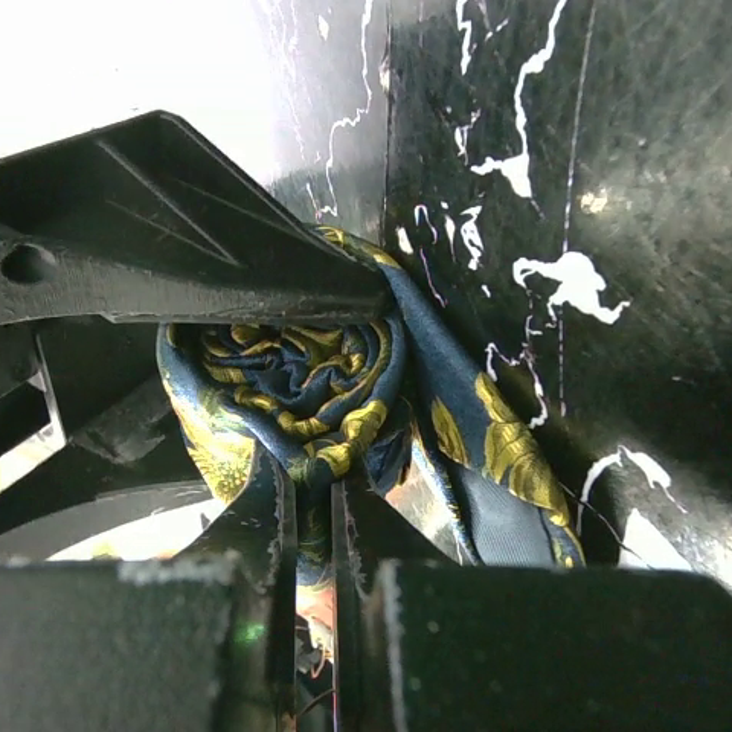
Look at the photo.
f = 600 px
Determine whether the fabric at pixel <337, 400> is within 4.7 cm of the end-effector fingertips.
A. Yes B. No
A. Yes
